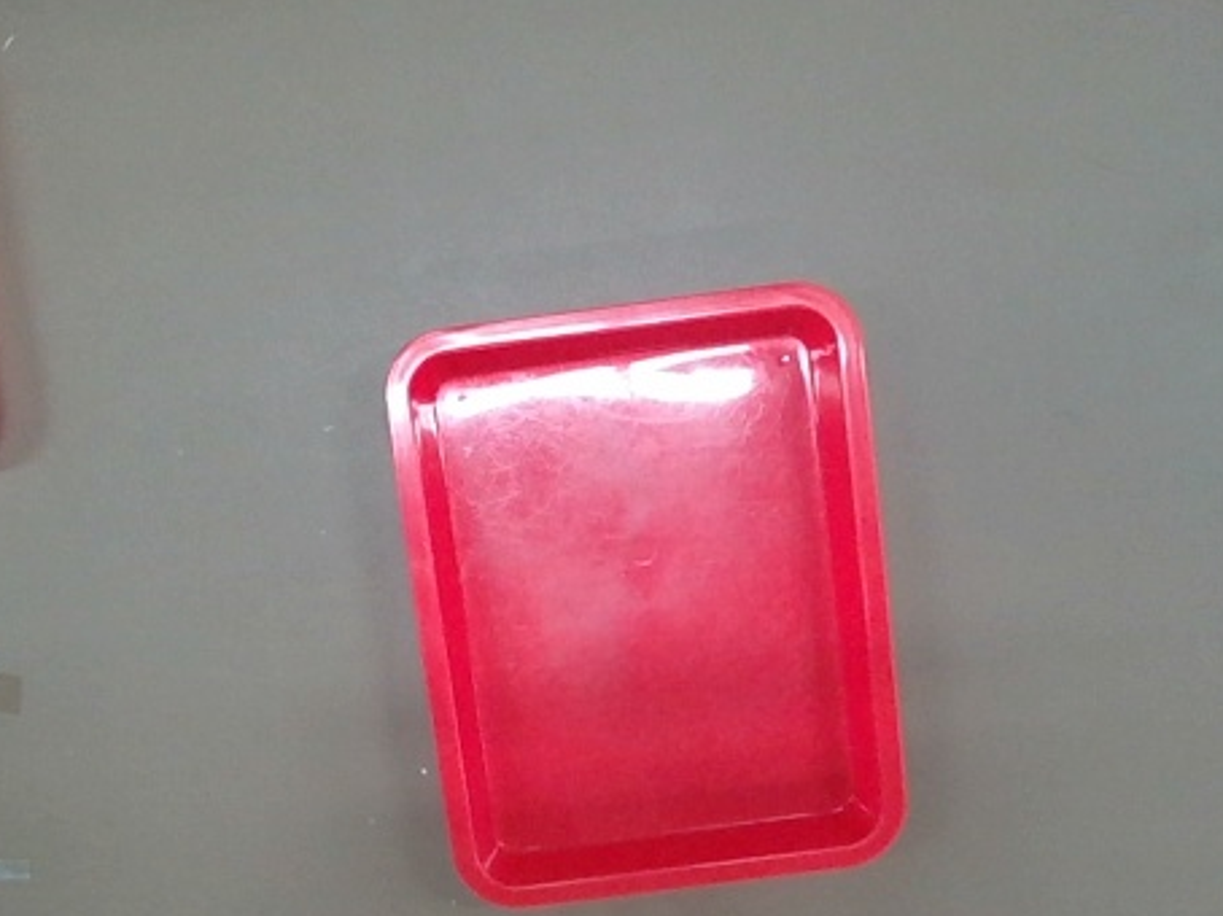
The width of the plain red tray at (639, 483) is 26.1 centimeters.
From where the picture was taken, the plain red tray at (639, 483) is about 60.6 centimeters away.
